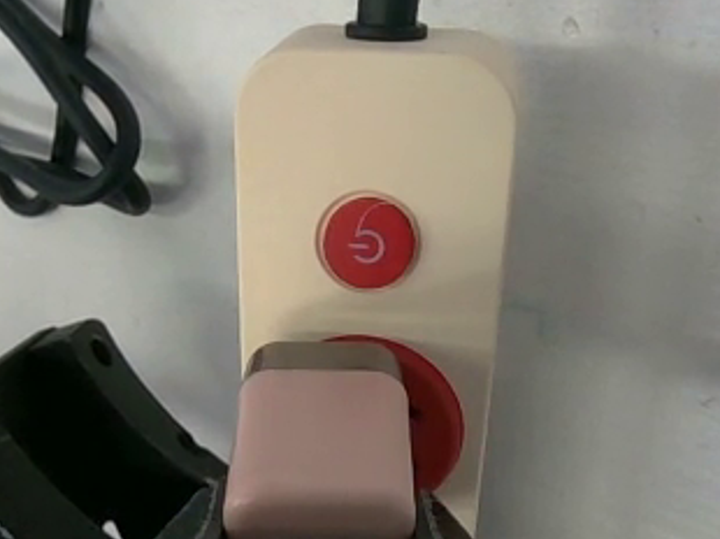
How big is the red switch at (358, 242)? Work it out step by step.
Physical size ~ 1.6 cm
Opposite edges: (319, 242), (416, 242)
Size in the image = 416 - 319 = 97 px
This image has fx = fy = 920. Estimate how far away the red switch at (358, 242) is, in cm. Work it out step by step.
Distance = focal length * physical size / size in the image = 920 * 1.6 / 97 = 15.2 cm
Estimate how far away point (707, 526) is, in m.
0.199
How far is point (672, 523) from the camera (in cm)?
20.5
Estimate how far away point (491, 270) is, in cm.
15.1
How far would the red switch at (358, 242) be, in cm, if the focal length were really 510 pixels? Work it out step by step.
Distance = focal length * physical size / size in the image = 510 * 1.6 / 97 = 8.4 cm
